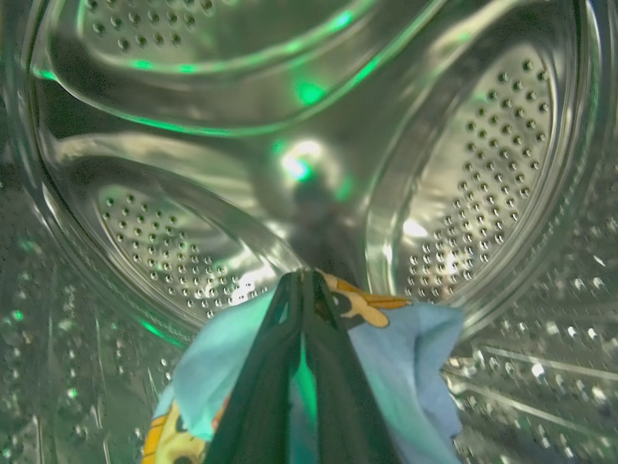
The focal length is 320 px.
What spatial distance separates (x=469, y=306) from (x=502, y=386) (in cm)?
7.1

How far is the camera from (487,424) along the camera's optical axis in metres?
0.26

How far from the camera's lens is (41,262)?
0.829 ft

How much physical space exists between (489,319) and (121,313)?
1.090ft

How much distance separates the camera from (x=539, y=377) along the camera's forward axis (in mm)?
251

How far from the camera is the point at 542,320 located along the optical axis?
26.5cm

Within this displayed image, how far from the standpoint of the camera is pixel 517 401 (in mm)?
255

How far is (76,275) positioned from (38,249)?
0.114ft

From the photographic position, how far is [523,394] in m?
0.26

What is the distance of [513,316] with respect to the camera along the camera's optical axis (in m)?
0.28

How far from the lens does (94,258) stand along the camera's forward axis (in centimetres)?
26.6

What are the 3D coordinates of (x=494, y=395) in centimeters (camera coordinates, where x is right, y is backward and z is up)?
(15.9, -27.0, -14.1)

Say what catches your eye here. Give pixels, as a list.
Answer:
- clothes (416, 348)

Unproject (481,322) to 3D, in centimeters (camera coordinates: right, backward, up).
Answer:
(15.9, -29.2, -8.4)
